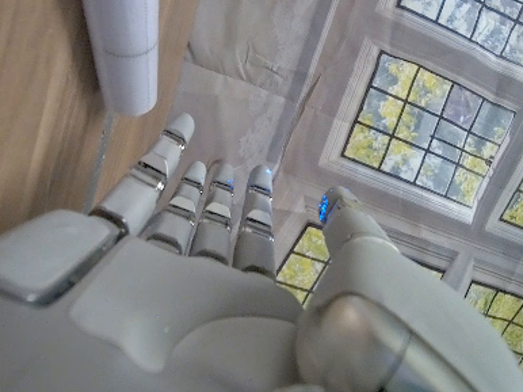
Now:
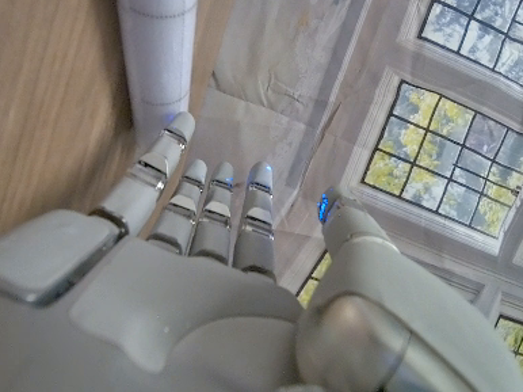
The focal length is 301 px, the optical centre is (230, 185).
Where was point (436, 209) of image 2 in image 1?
[414, 180]
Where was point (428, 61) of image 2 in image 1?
[407, 31]
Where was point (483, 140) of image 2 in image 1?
[459, 111]
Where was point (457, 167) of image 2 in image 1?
[434, 138]
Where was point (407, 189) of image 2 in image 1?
[386, 161]
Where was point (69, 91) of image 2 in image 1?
[13, 38]
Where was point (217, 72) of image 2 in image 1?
[193, 43]
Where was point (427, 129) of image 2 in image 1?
[406, 101]
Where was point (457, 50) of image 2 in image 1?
[435, 19]
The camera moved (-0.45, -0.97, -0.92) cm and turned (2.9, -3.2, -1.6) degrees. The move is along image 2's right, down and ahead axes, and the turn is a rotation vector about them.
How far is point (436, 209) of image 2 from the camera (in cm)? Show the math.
Match in image 1: (414, 180)
Lens distortion: small
With the camera's turn undone = (414, 180) rotated by (-2.9, 3.2, 1.6) degrees = (438, 201)
Disparity in y = 201 - 209 = -8 px, too small to triangulate
Depth by eye ≈ 50.2 cm
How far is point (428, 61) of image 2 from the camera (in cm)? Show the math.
Match in image 1: (407, 31)
Lens distortion: small, but non-square pixels can throw off triangulation
Depth by eye ≈ 47.6 cm
